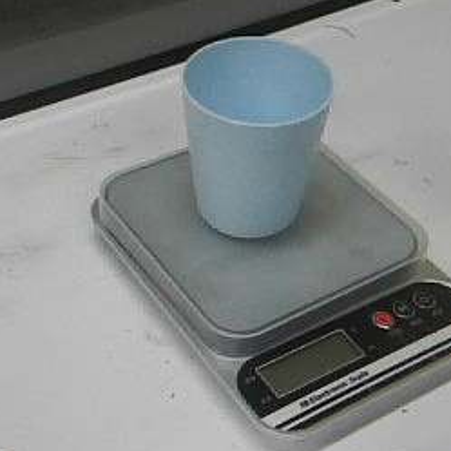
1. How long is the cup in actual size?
10.0 centimeters
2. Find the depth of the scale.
45.9 centimeters
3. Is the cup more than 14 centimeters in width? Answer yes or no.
no
